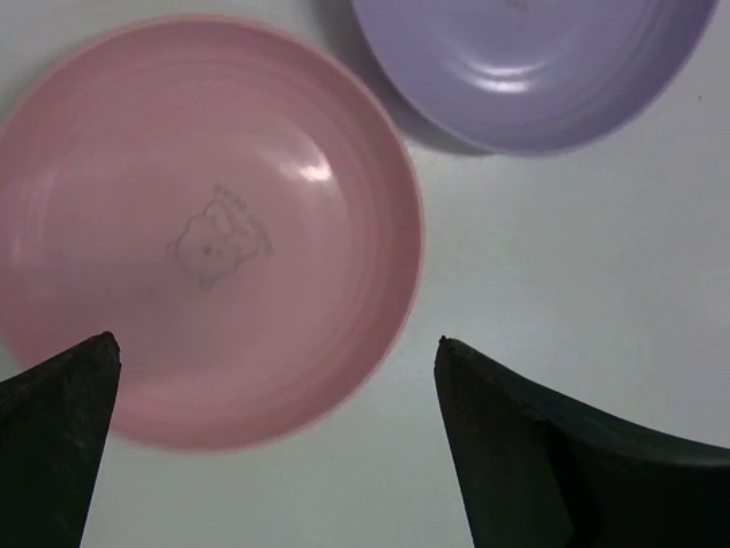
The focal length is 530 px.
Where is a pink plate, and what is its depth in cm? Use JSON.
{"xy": [198, 229], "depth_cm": 25.3}
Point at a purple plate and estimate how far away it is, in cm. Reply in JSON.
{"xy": [529, 42], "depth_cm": 26.6}
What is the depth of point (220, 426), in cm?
27.2
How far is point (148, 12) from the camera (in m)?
0.229
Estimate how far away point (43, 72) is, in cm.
22.5
